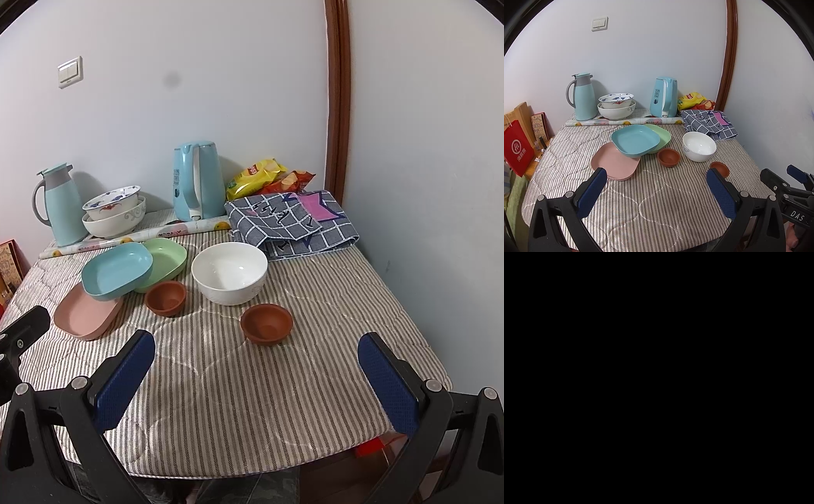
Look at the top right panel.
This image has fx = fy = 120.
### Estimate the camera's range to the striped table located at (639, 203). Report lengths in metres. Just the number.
0.254

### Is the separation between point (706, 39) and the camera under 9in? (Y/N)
N

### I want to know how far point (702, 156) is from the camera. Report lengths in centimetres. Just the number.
33.6

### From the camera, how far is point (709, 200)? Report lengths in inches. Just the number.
10.5

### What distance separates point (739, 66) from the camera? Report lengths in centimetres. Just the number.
52.2

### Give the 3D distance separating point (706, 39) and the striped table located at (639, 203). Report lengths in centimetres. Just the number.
88.0

